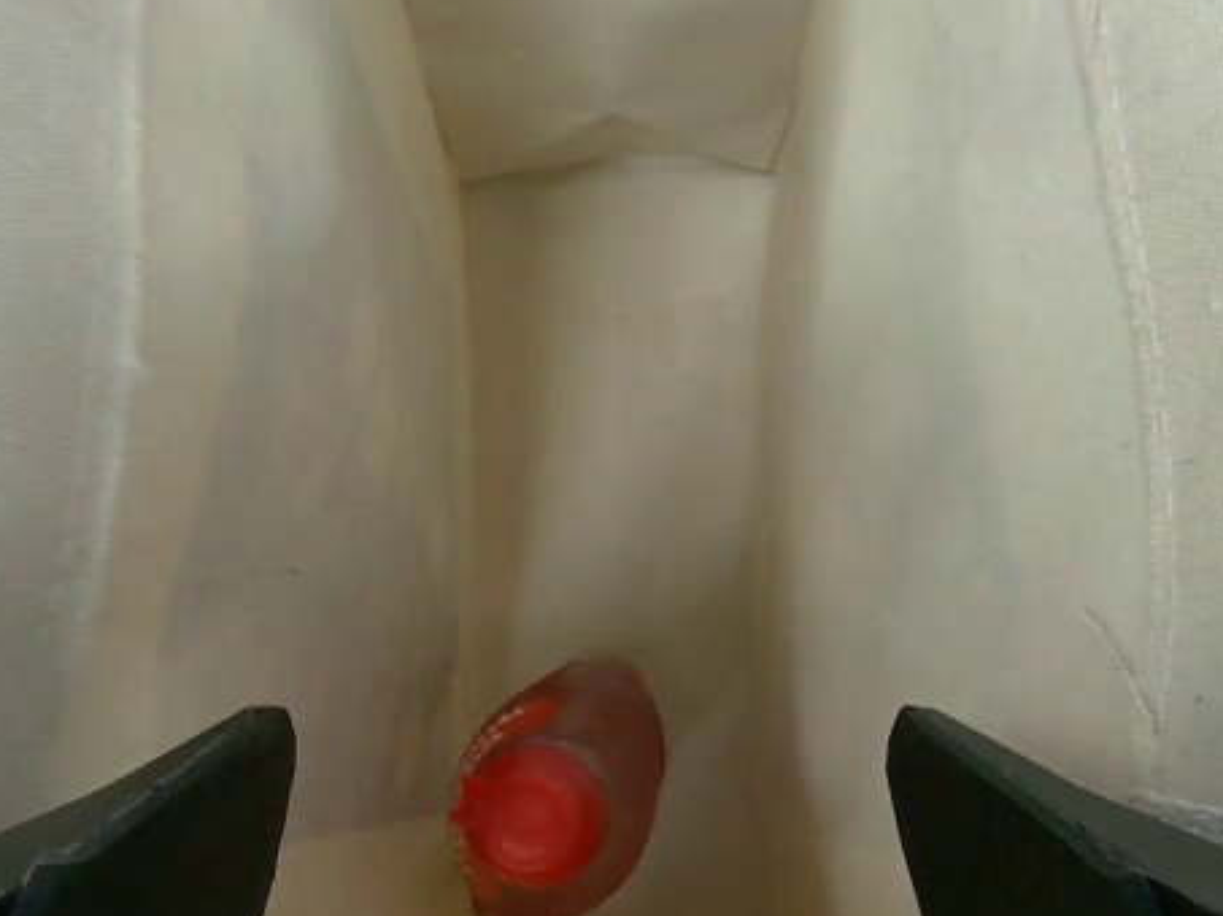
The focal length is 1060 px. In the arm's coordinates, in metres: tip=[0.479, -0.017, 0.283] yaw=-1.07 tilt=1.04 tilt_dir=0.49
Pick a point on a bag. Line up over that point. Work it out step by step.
Bag: pixel (940, 479)
Where the gripper would land: (590, 761)
Offset right in the picture ≈ 0.063 m
Offset up in the picture ≈ 0.045 m
Picture right, in the arm's axes = (cos(yaw), sin(yaw)) = (cos(-1.07), sin(-1.07)) = (0.480, -0.877)
Picture up, in the arm's axes = (-sin(yaw), cos(yaw)) = (0.877, 0.480)
Move = offset right × picture right + offset up × picture up = 0.063 × (0.480, -0.877) + 0.045 × (0.877, 0.480) = (0.070, -0.034) m
New position = tip + move = (0.479, -0.017) + (0.070, -0.034) = (0.549, -0.051) m
Length of the move = √(0.070² + (-0.034)²) = 0.078 m
Already lined up (within 0.02 m)? 0.078 ≥ 0.02, so no
